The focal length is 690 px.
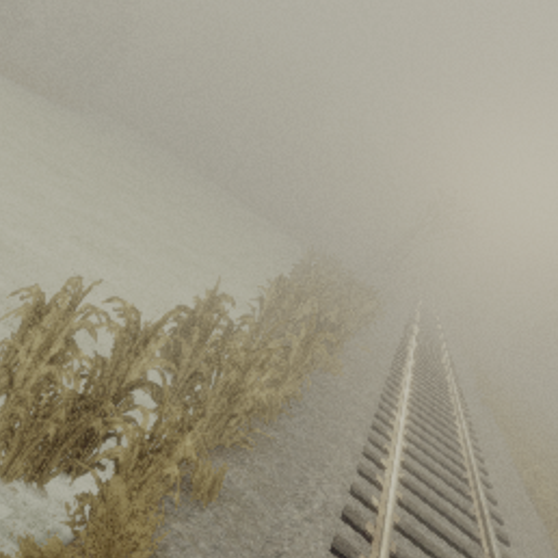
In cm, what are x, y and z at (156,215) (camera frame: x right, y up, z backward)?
(-496, 264, -2755)

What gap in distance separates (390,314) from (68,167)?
839 inches

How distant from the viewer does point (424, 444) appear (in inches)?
613

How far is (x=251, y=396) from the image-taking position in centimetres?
924

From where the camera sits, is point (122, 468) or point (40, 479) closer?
point (122, 468)

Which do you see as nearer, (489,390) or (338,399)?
(338,399)

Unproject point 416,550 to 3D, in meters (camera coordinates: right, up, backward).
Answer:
(1.56, -3.13, -9.80)

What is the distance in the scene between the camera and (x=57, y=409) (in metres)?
6.54

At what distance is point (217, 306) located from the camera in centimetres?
1289

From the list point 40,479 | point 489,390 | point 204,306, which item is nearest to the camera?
point 40,479

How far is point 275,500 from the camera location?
872cm

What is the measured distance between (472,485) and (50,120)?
27.4m

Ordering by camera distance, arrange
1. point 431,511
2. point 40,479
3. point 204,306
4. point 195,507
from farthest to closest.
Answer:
point 204,306
point 431,511
point 195,507
point 40,479

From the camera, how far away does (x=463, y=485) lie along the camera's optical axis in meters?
14.5

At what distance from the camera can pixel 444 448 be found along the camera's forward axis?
1601cm
